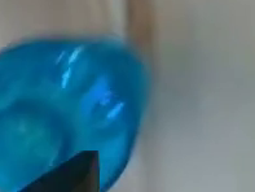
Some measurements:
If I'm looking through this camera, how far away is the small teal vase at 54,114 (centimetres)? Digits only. 13.8
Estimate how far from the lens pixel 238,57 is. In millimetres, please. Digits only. 222
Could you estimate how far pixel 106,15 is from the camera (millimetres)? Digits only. 225
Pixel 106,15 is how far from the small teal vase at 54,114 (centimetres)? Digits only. 10.1
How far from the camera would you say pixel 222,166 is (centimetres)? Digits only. 23.2
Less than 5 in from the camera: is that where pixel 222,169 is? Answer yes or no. No.
